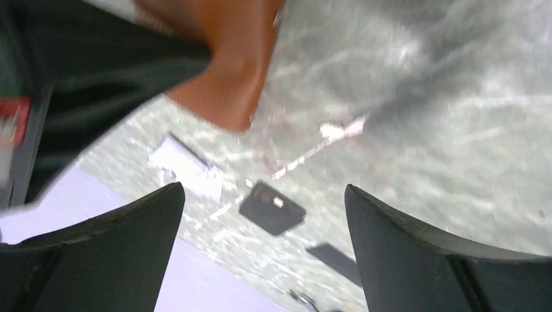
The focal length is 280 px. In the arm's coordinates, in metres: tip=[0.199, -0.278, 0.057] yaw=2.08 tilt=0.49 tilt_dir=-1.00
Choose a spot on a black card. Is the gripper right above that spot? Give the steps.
Black card: pixel (269, 209)
Where the gripper would land: (306, 126)
Gap right in the picture ≈ -0.027 m
Gap up in the picture ≈ -0.136 m
Picture right, in the arm's axes = (cos(yaw), sin(yaw)) = (cos(2.08), sin(2.08)) = (-0.487, 0.873)
Picture up, in the arm's axes = (-sin(yaw), cos(yaw)) = (-0.873, -0.487)
Move = gap right × picture right + gap up × picture up = -0.027 × (-0.487, 0.873) + (-0.136) × (-0.873, -0.487) = (0.132, 0.043) m
Target = tip + move = (0.199, -0.278) + (0.132, 0.043) = (0.331, -0.235) m
Distance to move = √(0.132² + 0.043²) = 0.139 m
Lined up (within 0.02 m)? 0.139 ≥ 0.02, so no
